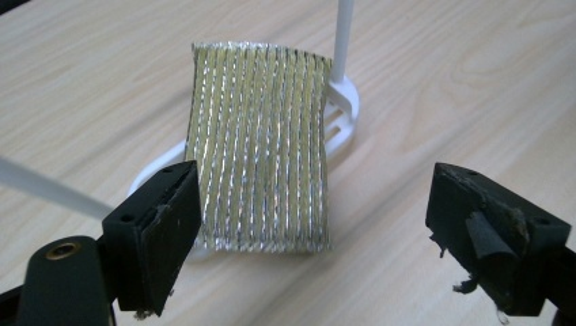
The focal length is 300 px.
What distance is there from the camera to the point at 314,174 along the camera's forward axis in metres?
0.171

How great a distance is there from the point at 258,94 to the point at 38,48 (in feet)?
0.787

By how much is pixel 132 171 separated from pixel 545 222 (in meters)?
0.225

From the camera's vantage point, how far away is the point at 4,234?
0.656 ft

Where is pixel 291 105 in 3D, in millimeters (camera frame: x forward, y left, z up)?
(176, -2, 35)

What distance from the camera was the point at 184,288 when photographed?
0.589 ft

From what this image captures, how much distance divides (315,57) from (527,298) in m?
0.155

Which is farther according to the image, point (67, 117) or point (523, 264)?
point (67, 117)

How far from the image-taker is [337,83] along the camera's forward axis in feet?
0.642

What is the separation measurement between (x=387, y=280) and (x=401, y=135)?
99 mm

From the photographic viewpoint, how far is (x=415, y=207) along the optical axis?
189 millimetres

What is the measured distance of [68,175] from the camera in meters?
0.215

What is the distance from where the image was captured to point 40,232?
0.199 m

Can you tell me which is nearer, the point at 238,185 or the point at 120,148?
the point at 238,185

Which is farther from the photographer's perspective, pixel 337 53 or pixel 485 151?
pixel 485 151

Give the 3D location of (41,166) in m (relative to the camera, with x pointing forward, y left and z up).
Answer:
(0.219, 0.185, -0.002)

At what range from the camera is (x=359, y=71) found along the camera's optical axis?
0.769ft
